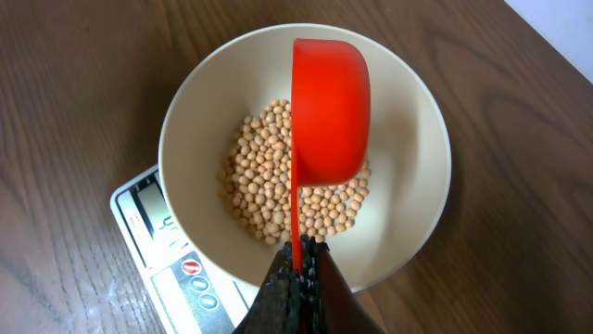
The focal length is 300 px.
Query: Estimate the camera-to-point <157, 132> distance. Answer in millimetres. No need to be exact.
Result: about 278 millimeters
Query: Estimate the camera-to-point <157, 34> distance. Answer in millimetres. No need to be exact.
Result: about 309 millimeters
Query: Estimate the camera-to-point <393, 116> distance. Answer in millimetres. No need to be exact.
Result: about 207 millimeters
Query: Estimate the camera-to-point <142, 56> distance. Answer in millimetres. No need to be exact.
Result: about 301 millimeters
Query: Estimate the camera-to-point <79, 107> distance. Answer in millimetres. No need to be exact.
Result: about 283 millimeters
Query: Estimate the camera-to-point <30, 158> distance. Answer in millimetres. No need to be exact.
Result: about 268 millimeters
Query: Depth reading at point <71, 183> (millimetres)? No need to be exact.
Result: about 263 millimeters
